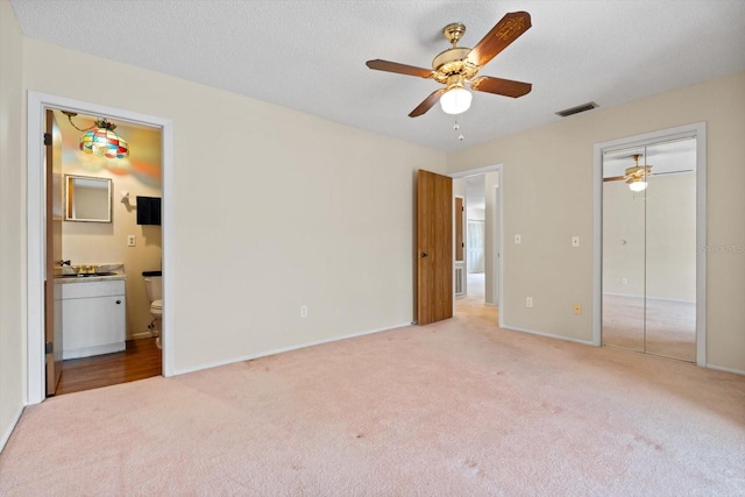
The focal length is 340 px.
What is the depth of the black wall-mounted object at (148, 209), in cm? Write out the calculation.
Edge pixels: (148, 196), (148, 225)
Physical size ≈ 33.6 cm
Apparent size = 225 - 196 = 29 px
Distance = focal length * physical size / apparent size = 340 * 33.6 / 29 = 393.9 cm
